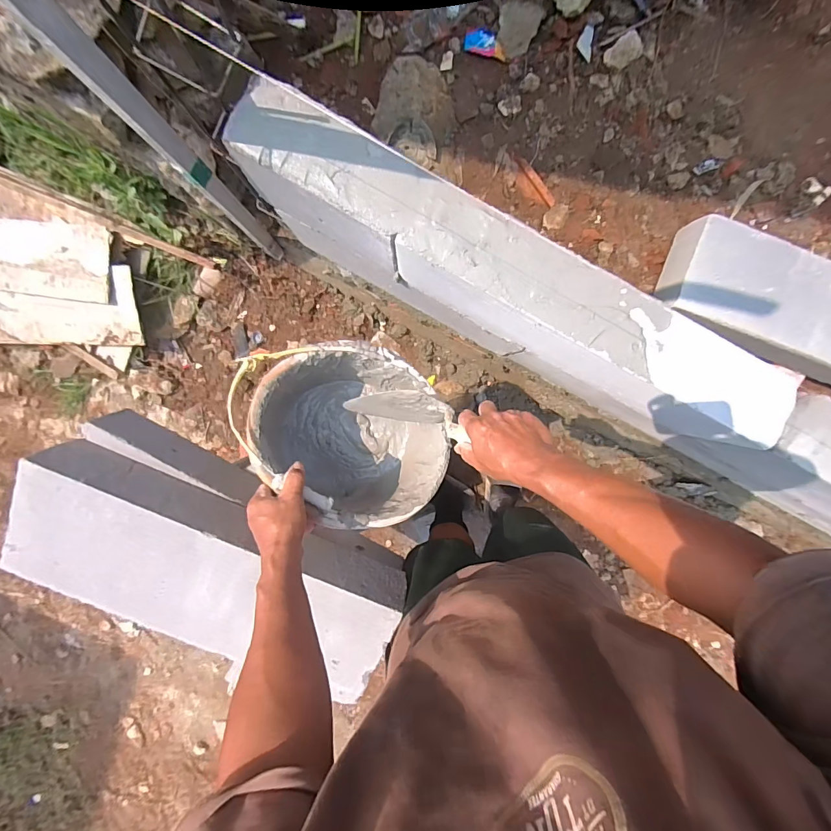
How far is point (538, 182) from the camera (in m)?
0.91
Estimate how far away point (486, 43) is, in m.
0.88
